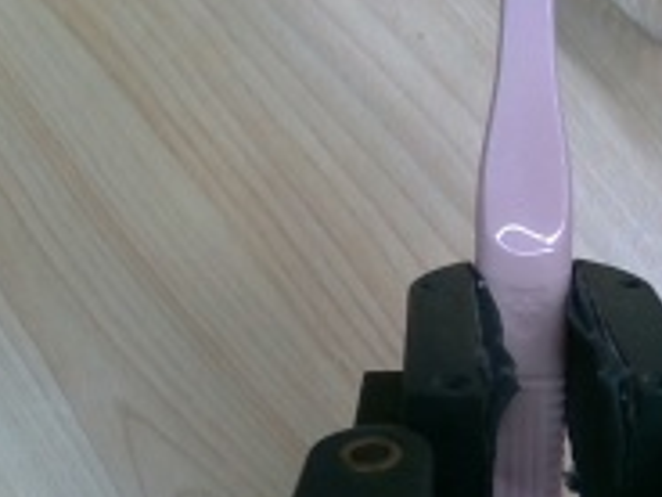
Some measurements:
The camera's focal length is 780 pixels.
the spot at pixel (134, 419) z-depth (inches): 9.2
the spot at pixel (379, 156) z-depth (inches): 9.2
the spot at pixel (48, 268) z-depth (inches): 9.9
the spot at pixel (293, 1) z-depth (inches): 10.0
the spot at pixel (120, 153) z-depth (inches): 10.1
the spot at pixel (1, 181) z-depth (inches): 10.4
